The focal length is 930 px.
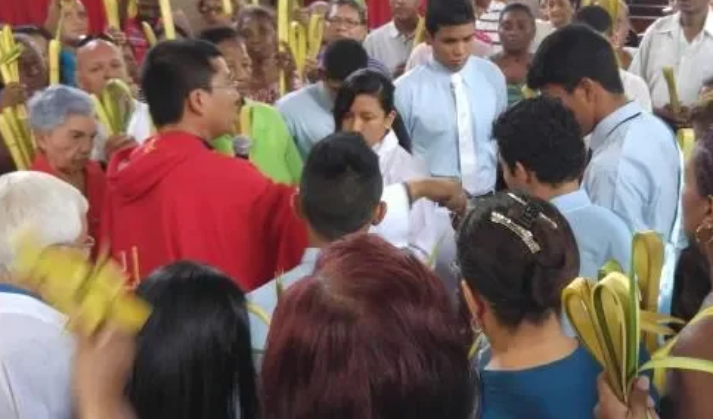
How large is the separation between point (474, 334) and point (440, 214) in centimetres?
102

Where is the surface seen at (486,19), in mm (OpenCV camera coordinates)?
(802, -1172, 5638)

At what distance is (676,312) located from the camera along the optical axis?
2.32 meters

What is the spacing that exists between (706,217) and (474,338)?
0.49 meters

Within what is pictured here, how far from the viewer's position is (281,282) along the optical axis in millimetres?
1944

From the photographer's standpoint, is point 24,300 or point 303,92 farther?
point 303,92

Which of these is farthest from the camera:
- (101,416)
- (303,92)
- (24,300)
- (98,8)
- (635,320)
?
(98,8)

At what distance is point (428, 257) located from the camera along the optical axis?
2.43 meters

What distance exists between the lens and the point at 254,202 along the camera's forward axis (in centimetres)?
245

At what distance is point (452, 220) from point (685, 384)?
1.59 meters

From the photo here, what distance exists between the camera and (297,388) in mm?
1098

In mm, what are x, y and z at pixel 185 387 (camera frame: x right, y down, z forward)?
(-254, 264, 1412)

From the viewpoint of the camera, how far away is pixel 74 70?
453cm

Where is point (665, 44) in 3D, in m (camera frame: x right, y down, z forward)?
(1.43, -0.76, 4.20)

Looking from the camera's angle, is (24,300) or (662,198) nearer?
(24,300)

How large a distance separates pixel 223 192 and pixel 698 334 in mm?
1352

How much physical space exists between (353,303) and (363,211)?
3.02ft

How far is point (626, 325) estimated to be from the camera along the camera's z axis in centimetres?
133

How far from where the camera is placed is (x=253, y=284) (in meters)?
2.54

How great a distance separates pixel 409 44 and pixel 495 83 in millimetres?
1335

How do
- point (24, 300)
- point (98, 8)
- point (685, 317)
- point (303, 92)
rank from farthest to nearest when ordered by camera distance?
point (98, 8), point (303, 92), point (685, 317), point (24, 300)

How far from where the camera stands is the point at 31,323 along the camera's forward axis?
183 centimetres

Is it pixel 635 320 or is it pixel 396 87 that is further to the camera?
pixel 396 87
